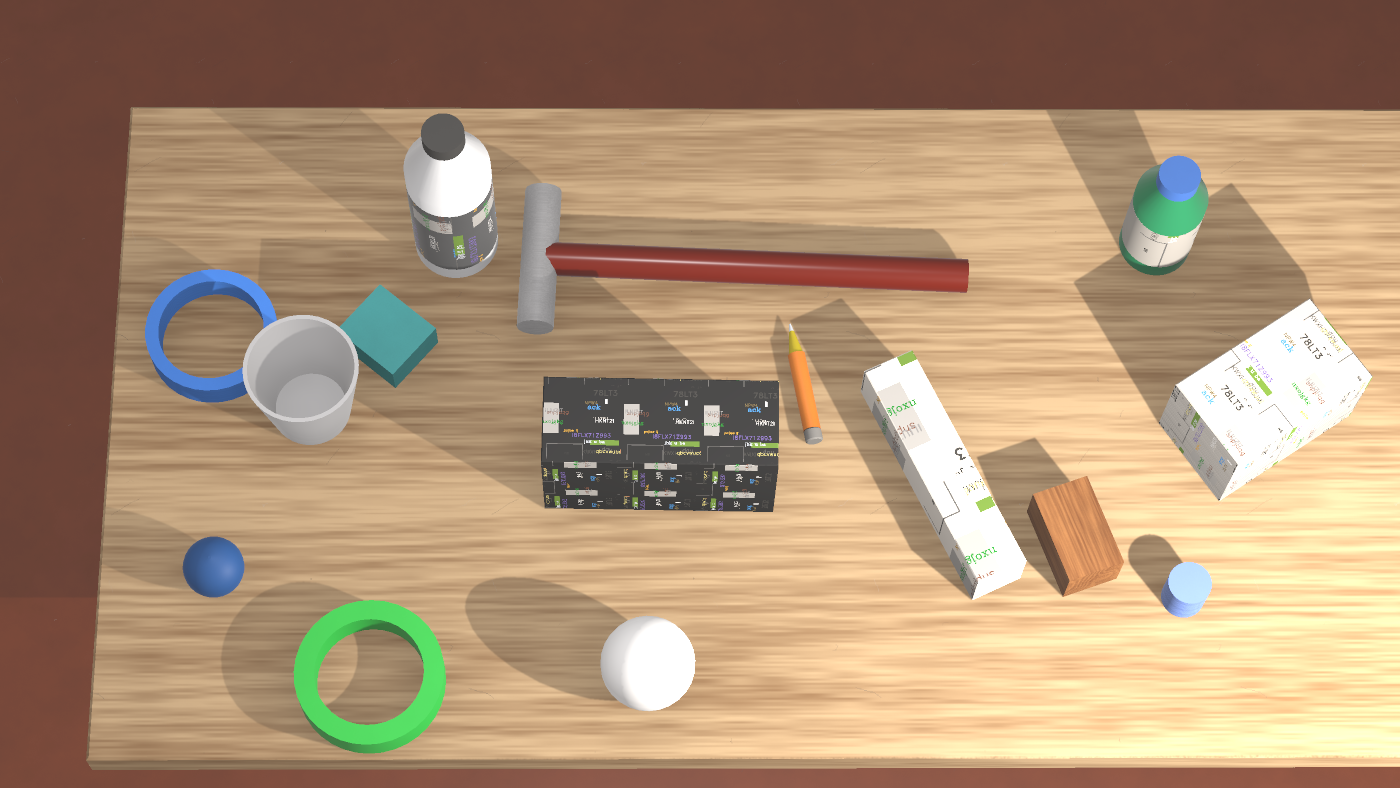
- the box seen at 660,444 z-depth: 2.11 meters
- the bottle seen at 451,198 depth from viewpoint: 2.14 meters
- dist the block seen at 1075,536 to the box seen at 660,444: 0.30 meters
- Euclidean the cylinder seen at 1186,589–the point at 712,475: 0.34 meters
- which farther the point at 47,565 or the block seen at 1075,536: the point at 47,565
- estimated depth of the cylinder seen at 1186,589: 2.14 meters
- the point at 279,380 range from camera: 2.21 meters
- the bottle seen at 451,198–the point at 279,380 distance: 0.19 meters
